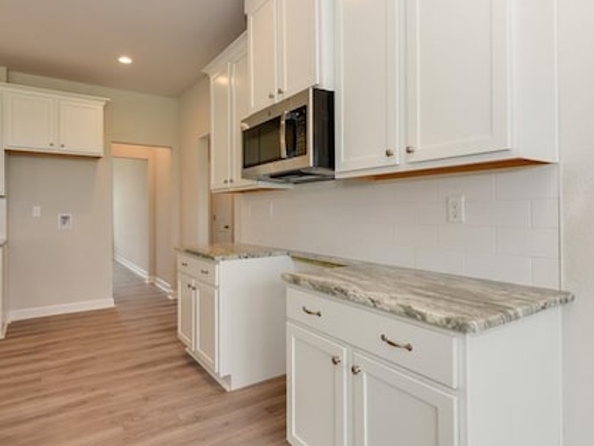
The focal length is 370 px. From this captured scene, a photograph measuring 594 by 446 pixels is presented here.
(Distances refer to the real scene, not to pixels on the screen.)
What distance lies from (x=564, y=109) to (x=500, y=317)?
2.76 feet

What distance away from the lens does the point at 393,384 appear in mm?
1259

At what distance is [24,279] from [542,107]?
15.5ft

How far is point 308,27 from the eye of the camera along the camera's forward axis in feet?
6.42

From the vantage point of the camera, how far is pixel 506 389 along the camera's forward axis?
1228 mm

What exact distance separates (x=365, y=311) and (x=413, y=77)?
0.96 metres

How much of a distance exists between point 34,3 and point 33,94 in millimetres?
1280

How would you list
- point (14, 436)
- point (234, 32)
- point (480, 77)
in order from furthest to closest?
point (234, 32)
point (14, 436)
point (480, 77)

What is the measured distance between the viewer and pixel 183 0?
2590 mm

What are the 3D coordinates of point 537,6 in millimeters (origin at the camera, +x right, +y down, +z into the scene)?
(824, -753, 1341)

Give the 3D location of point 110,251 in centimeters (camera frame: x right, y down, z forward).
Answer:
(-229, 34, 433)

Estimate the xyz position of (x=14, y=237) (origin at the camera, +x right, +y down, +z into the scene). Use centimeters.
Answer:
(-310, 16, 379)

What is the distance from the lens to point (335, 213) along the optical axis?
2.41 meters

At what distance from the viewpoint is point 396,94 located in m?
1.61

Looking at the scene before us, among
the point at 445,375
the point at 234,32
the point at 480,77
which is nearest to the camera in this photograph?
the point at 445,375

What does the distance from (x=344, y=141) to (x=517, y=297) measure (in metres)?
0.98

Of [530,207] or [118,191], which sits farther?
[118,191]

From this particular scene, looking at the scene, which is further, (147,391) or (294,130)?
(147,391)

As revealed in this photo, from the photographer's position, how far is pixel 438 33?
4.79ft

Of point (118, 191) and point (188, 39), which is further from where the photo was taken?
point (118, 191)

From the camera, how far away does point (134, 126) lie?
4545mm

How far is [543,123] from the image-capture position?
4.57 ft

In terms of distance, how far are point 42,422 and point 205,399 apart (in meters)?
0.91
